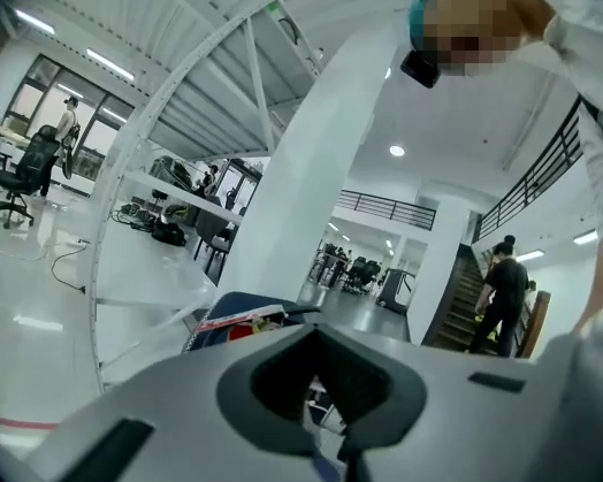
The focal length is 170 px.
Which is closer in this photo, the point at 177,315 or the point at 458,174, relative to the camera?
the point at 177,315

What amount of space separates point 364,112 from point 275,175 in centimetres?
54.4

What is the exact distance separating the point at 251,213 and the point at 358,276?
14.498 feet

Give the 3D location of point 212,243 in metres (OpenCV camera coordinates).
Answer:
(-0.749, 0.020, 1.389)

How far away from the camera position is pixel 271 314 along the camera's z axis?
27.6cm

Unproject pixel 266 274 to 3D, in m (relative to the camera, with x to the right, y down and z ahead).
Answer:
(-0.116, 0.110, 0.566)

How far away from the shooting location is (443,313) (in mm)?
1556

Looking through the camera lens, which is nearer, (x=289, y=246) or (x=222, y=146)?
(x=289, y=246)

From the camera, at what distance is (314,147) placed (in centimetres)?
55.1

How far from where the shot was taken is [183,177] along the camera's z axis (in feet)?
4.399

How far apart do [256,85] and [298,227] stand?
0.564 meters

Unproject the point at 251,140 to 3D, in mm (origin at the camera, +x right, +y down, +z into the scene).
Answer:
(-282, -549, 867)

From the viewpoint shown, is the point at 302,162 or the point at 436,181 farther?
the point at 436,181

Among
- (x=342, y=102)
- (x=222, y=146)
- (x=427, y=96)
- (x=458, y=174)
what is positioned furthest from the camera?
(x=458, y=174)

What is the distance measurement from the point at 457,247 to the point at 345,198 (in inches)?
190.83

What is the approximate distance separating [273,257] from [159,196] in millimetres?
4489

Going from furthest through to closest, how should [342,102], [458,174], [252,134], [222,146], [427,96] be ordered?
[458,174] → [427,96] → [222,146] → [252,134] → [342,102]

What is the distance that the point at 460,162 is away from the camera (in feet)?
12.079

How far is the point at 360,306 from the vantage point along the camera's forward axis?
10.611ft

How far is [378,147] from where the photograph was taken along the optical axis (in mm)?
5142

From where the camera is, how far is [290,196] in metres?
0.551

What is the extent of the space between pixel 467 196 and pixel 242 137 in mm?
6407

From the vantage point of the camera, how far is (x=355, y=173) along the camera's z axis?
6155 mm
